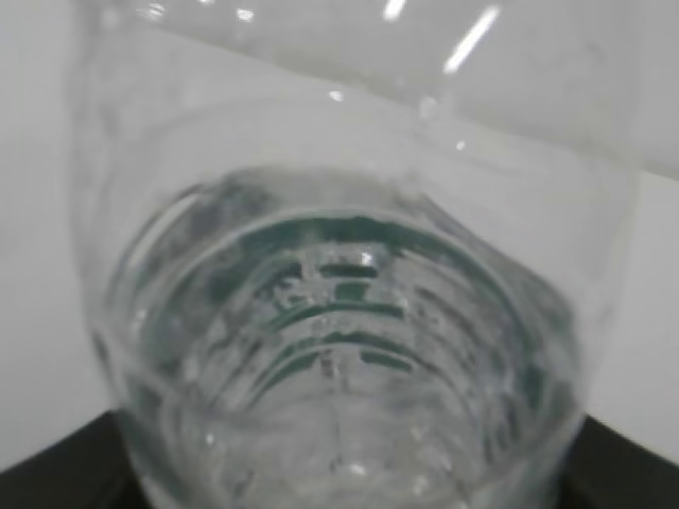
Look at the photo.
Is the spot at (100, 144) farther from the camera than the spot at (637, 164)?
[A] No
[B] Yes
A
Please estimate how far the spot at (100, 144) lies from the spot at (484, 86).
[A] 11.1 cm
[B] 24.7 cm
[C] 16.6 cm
B
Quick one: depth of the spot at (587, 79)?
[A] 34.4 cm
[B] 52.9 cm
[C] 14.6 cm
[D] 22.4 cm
A
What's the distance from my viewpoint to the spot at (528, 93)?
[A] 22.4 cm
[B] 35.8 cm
B
